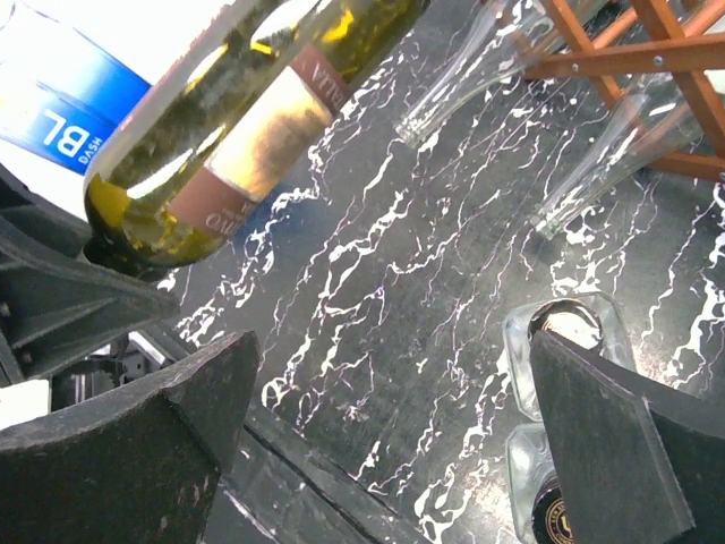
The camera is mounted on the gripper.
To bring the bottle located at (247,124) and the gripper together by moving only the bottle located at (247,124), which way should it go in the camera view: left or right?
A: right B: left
A: right
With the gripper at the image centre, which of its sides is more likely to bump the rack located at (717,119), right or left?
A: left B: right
B: right
